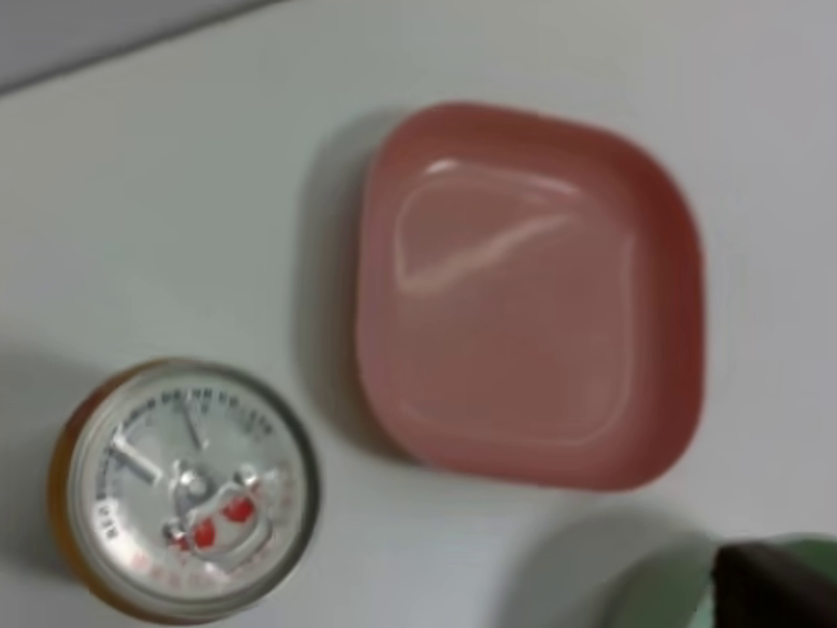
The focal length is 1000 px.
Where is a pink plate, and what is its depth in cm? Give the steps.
Location: (530, 321)
Edge pixels: (512, 478), (554, 120)
Size in pixels = sqrt((554 - 512)^2 + (478 - 120)^2) = 360 px
Physical size: about 12.8 cm
Distance = focal length * physical size / size in pixels = 1000 * 12.8 / 360 = 35.6 cm
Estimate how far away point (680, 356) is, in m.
0.37
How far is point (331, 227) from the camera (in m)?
0.34
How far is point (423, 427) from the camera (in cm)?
33.6
